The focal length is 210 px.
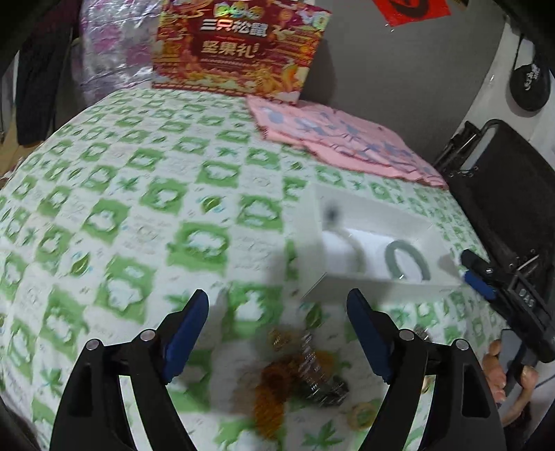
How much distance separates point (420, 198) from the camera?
35.8cm

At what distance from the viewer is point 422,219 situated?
0.217 meters

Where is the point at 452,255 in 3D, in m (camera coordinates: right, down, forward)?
(0.292, 0.033, 0.272)

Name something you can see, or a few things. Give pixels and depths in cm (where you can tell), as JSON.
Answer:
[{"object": "folded pink cloth", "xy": [347, 142]}, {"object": "white open box", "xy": [378, 287], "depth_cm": 14.1}, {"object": "black chair", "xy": [513, 194]}, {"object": "pale bangle", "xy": [352, 243]}, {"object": "small ring", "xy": [362, 414]}, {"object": "amber bead string", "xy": [270, 392]}]

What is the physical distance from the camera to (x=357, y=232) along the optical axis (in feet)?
0.739

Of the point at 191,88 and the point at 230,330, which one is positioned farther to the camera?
the point at 191,88

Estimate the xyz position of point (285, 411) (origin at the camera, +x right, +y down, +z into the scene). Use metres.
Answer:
(0.004, 0.110, 0.101)

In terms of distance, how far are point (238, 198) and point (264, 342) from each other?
0.435ft

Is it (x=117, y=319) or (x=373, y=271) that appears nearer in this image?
(x=117, y=319)

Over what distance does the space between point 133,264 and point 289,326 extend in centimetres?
12.1

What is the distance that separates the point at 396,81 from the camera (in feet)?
1.678

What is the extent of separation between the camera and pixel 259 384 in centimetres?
10.9

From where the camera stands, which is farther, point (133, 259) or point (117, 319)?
point (133, 259)

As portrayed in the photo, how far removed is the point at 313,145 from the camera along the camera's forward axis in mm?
300

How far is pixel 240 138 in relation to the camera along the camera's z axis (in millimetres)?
275

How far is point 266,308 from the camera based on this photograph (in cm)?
14.4

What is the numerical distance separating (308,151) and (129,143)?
0.261m

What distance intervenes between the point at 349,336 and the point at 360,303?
7.3cm
